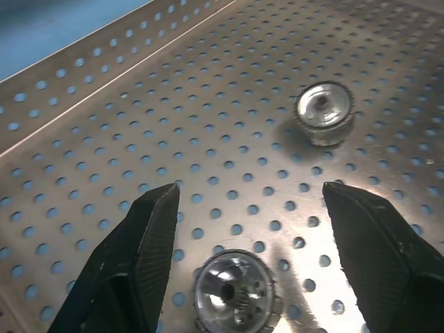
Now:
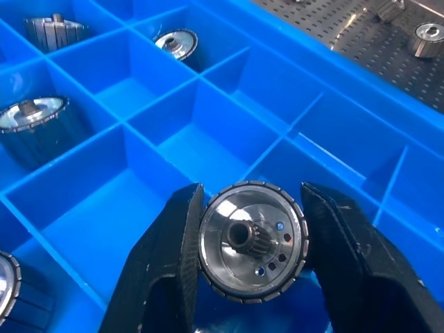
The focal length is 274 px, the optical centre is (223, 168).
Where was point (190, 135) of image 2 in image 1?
out of view
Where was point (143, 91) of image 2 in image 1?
out of view
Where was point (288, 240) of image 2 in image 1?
moved
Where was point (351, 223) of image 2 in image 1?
on the gripper
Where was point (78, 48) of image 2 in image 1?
out of view
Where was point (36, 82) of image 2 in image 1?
out of view
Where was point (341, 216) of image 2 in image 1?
on the gripper
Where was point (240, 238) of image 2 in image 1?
on the gripper
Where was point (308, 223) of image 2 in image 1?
on the gripper
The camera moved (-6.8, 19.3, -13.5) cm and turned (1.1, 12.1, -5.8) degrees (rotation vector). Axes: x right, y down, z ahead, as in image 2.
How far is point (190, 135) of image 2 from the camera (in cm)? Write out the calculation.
In image 1: out of view, so can't triangulate
Depth by eye ≈ 17.1 cm
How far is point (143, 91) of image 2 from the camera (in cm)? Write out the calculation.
In image 1: out of view, so can't triangulate
Depth by eye ≈ 18.1 cm
